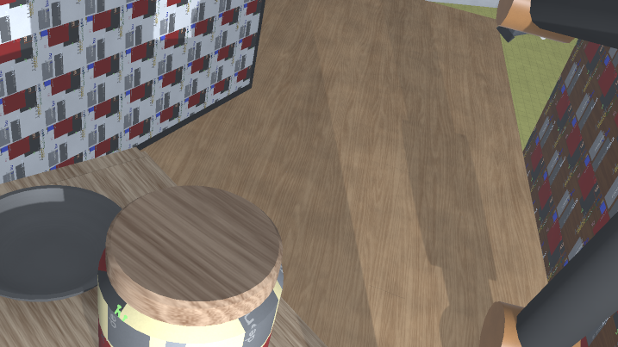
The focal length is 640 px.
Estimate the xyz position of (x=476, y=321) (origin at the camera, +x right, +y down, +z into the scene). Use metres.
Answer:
(0.220, 0.195, 0.822)

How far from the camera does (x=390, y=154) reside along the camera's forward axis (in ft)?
3.585

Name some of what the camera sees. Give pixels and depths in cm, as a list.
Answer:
- monitor [92, 61]: 63.7 cm
- bowl [36, 242]: 39.4 cm
- jar [187, 297]: 25.4 cm

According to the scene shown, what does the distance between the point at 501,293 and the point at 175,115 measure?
19.73 inches

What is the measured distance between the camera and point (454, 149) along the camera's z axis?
1147mm

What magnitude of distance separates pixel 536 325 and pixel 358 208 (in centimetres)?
39.9

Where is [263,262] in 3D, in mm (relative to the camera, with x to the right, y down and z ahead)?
(-20, 39, 277)

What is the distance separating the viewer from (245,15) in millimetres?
833

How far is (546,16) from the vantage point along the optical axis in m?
0.643

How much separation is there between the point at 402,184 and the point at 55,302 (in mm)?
728

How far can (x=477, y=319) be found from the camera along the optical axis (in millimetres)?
825

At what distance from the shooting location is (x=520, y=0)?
0.676m

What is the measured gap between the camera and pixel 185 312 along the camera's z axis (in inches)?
9.98

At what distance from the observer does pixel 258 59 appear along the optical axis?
126.5cm
